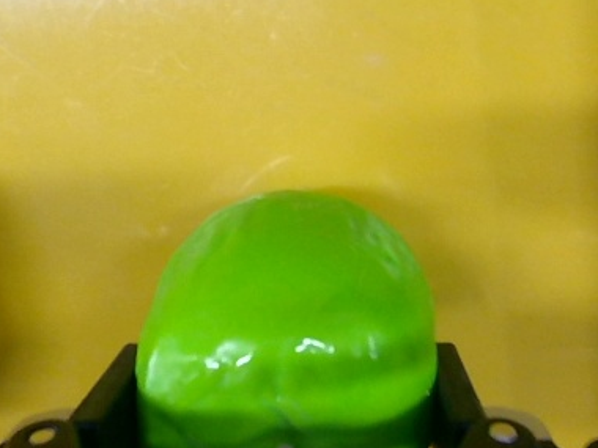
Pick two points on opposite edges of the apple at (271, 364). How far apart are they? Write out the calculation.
True size ≈ 6.4 cm
Edges: (136, 364), (436, 364)
Apparent size = 436 - 136 = 300 px
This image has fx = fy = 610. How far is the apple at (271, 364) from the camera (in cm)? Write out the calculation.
Distance = focal length * true size / apparent size = 610 * 6.4 / 300 = 13.0 cm
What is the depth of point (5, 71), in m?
0.182
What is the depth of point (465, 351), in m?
0.187
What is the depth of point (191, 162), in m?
0.183
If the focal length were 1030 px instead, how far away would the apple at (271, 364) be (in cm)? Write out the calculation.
Distance = focal length * true size / apparent size = 1030 * 6.4 / 300 = 22.0 cm
